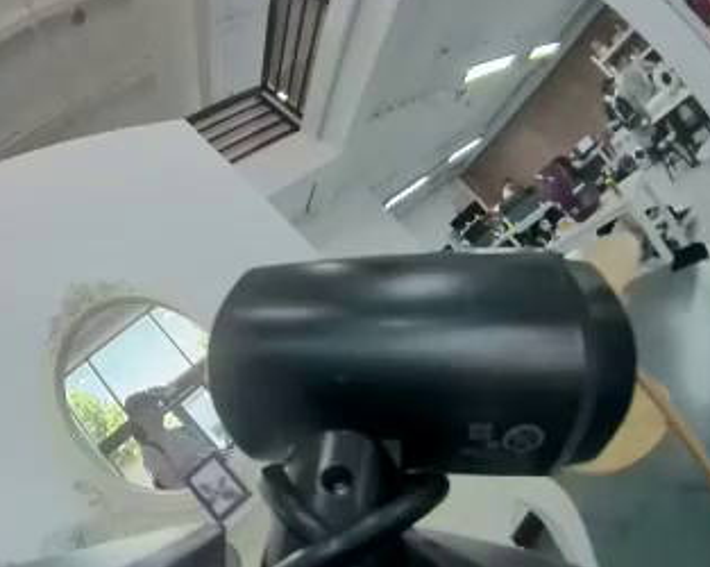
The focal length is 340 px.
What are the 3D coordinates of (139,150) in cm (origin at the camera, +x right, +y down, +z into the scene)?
(-75.5, -51.1, 108.8)

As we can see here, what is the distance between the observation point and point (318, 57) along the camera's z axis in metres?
2.850

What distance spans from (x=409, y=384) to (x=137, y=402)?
3.087ft

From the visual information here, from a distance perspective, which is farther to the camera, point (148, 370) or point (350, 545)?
point (148, 370)

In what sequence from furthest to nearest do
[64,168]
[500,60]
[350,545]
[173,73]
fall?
[500,60], [173,73], [64,168], [350,545]

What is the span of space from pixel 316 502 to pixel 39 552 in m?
0.997

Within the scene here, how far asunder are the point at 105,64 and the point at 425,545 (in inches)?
148.81

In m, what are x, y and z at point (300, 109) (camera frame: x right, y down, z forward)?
(-0.566, -1.964, 3.727)

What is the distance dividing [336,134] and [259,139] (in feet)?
2.604

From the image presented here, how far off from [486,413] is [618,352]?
43 millimetres

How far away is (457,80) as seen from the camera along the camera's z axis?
4.211 metres

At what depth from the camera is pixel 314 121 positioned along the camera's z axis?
3391mm

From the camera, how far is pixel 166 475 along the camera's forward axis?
0.700 metres

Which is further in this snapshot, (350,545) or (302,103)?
(302,103)

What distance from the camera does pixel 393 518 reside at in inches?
3.12

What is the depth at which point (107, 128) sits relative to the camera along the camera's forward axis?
2.864 metres

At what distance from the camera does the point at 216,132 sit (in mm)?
3299

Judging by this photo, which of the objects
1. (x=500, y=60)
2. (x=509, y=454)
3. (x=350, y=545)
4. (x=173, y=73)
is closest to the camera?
(x=350, y=545)

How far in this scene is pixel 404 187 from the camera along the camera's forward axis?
568.5 centimetres

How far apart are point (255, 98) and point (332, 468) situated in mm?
4415

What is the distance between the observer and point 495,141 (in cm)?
606.8

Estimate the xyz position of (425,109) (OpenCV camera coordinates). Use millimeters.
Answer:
(911, -2215, 4286)

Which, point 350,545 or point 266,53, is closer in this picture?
point 350,545
